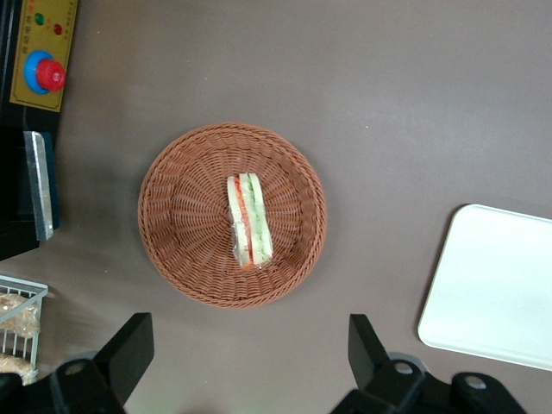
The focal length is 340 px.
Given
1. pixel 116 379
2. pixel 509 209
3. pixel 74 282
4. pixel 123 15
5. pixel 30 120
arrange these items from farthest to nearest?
pixel 74 282, pixel 509 209, pixel 123 15, pixel 30 120, pixel 116 379

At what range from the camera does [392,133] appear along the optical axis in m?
0.535

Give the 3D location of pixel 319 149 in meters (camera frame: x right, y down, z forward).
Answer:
(0.067, -0.101, 0.544)

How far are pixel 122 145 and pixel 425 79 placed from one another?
49.9 centimetres

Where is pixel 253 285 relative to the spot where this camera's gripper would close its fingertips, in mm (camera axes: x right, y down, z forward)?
(-30, 71, 392)

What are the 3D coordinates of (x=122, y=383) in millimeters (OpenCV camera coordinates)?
(-56, 62, 119)

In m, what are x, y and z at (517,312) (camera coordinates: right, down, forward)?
(0.421, 0.178, 0.585)

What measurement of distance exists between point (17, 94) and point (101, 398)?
1.695 feet

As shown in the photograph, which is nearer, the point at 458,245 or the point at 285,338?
the point at 458,245

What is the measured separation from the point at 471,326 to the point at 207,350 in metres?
0.479

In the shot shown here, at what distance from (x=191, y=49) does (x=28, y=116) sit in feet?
0.839

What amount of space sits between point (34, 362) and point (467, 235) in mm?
803

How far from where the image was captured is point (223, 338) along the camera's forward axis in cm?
61.5

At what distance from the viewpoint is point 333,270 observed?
583 millimetres

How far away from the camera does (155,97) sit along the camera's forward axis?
0.536 m

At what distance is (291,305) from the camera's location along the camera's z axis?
1.963 ft

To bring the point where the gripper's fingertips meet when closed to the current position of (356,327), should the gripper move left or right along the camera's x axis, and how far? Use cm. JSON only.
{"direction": "right", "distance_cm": 4.3}

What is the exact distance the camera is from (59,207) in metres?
0.574

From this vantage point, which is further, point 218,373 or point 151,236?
point 218,373

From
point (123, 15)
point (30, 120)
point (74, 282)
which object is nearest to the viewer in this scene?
point (30, 120)

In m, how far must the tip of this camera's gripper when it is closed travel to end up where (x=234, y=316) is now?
0.467

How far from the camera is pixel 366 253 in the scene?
0.575 m

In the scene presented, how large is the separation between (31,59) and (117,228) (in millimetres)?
273

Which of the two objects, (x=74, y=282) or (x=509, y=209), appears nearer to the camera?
(x=509, y=209)

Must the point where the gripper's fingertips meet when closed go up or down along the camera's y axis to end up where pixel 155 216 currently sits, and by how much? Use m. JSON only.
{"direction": "up", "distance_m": 0.045}

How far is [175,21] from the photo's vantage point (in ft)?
1.686

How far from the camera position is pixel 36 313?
1.919 feet
